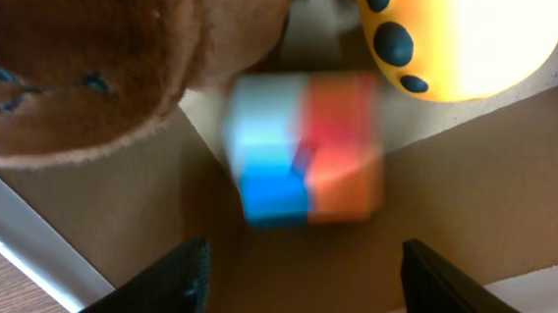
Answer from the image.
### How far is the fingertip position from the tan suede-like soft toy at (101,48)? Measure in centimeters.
approximately 7.3 centimetres

